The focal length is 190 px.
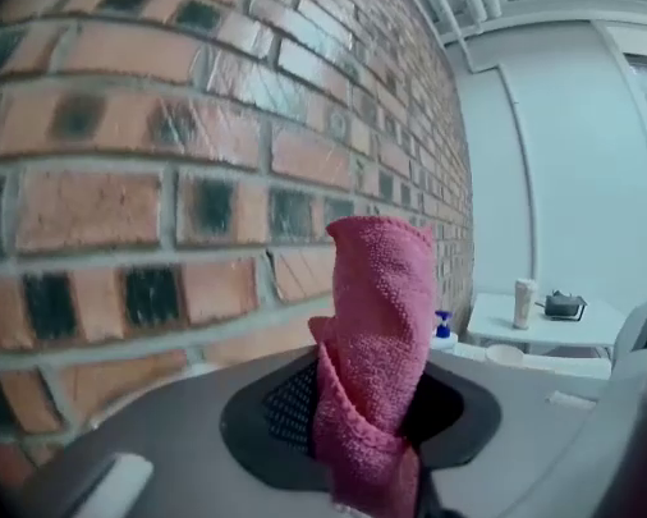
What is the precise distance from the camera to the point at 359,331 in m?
0.07

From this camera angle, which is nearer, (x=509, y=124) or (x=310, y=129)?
(x=310, y=129)

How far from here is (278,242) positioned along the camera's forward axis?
17.8 cm

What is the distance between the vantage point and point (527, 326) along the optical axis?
0.47 meters

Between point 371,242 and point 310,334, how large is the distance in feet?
0.52

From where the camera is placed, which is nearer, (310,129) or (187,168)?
(187,168)

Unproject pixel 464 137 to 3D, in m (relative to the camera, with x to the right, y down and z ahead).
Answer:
(0.849, -0.761, 0.874)

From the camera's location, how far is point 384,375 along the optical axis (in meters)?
0.06

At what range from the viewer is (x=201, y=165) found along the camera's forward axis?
12.9cm

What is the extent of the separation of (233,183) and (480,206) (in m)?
1.32

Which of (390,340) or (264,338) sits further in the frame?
(264,338)

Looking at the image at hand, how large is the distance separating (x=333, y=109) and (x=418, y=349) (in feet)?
0.88

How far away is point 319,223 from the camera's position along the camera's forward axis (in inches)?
8.19

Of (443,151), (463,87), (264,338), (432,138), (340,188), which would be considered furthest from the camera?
(463,87)

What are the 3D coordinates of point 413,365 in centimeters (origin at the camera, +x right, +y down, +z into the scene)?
(3.1, 3.9, 6.0)

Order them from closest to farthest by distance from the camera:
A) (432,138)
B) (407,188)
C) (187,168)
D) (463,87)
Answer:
(187,168) < (407,188) < (432,138) < (463,87)

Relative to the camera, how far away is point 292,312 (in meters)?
0.19

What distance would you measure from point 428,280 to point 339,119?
0.776 ft

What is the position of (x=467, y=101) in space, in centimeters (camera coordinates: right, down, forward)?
(93.6, -108.2, 85.7)

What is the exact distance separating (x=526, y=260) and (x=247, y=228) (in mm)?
1381

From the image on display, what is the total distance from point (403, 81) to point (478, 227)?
101.5 cm

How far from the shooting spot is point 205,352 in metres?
0.14

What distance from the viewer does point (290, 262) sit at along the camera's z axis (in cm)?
18.8
